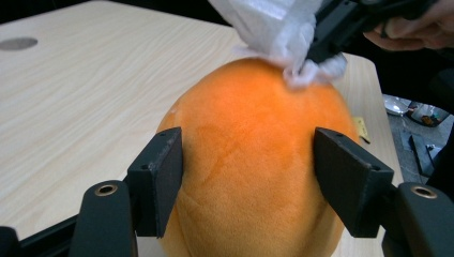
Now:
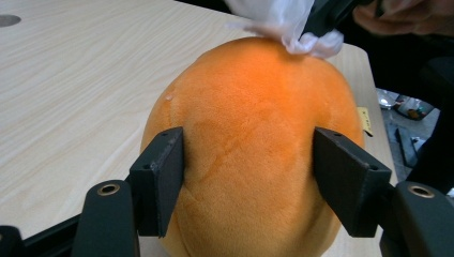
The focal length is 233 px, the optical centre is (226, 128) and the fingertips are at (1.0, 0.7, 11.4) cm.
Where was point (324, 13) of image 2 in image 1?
[325, 41]
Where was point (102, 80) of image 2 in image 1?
[112, 100]
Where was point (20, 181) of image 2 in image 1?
[33, 203]
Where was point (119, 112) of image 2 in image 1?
[128, 132]
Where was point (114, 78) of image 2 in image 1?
[123, 97]
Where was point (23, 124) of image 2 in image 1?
[37, 145]
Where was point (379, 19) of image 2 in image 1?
[388, 38]
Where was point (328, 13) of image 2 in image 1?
[330, 41]
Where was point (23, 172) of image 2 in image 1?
[35, 195]
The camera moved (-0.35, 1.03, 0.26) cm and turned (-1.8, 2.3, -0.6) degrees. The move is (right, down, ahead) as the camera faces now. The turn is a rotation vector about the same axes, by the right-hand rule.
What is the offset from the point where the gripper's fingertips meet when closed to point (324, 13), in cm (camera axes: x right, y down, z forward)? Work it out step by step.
In image 1: (325, 41)
Lens distortion: small
Without the rotation = (325, 41) rotated by (1.8, -2.3, 0.6) degrees = (316, 35)
Shift in y = 35 - 13 = 22 px
Pixels from centre = 35 - 128 = -93 px
Depth = (focal length * move down - pixels from centre * move ahead) / shift = (233 * 1.03 - (-93) * 0.26) / 22 = (239.99 - (-24.18)) / 22 = 264.17 / 22 = 12.0 cm
Right of the camera = (x - centre x) * depth / focal length = (324 - 226) * 12.0 / 233 = 5.0 cm
Down from the camera = (y - centre y) * depth / focal length = (13 - 128) * 12.0 / 233 = -5.9 cm
Offset = (right, down, depth) - fingertips = (5.0, -5.9, 12.0) - (1.0, 0.7, 11.4) = (4.0, -6.6, 0.6) cm
Between the fingers? no
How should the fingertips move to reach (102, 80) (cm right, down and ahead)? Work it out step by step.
In image 1: (112, 100)
Lens distortion: small, but the shift is too small to rely on once the turn is undone
Estimated depth ~ 25.1 cm
Right of the camera = (x - centre x) * depth / focal length = (102 - 226) * 25.1 / 233 = -13.4 cm
Down from the camera = (y - centre y) * depth / focal length = (80 - 128) * 25.1 / 233 = -5.2 cm
Offset = (right, down, depth) - fingertips = (-13.4, -5.2, 25.1) - (1.0, 0.7, 11.4) = (-14.4, -5.9, 13.7) cm
Between the fingers? no
